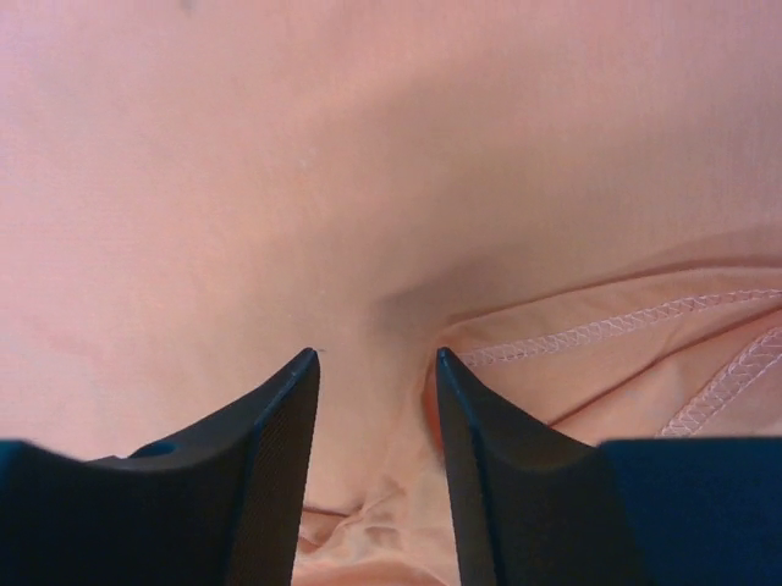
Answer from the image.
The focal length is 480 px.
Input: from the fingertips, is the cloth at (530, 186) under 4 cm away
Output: no
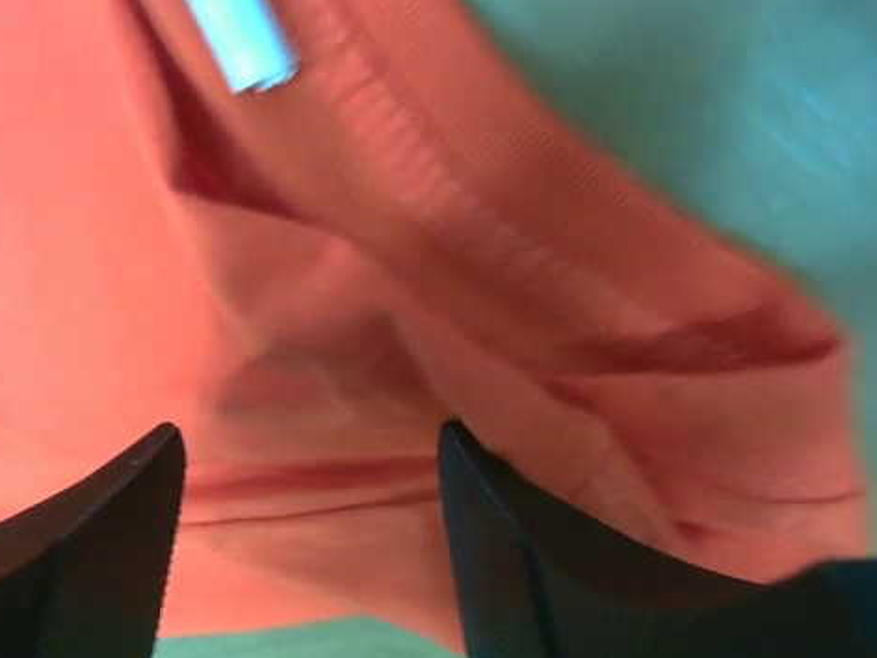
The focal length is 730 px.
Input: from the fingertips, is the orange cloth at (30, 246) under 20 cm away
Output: yes
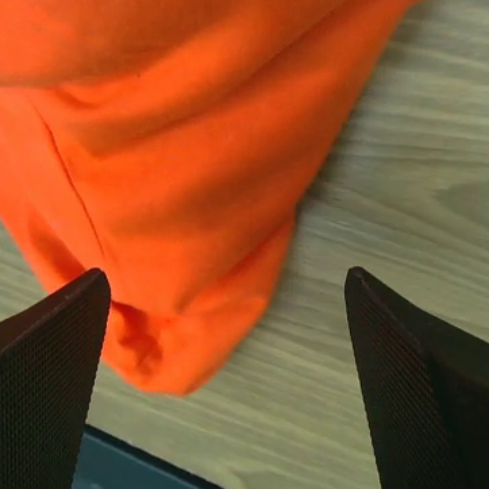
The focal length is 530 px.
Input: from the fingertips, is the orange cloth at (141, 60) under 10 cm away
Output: yes
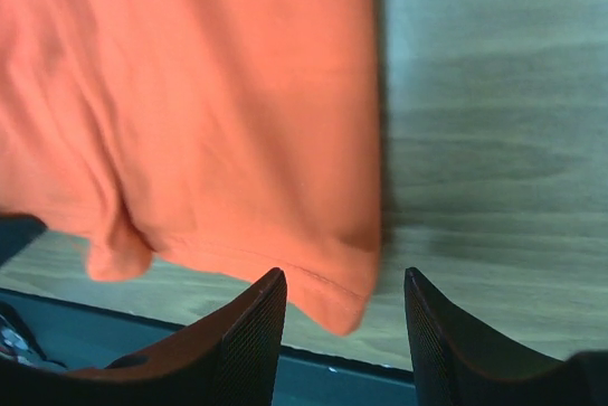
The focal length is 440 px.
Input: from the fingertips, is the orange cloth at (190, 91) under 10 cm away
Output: yes
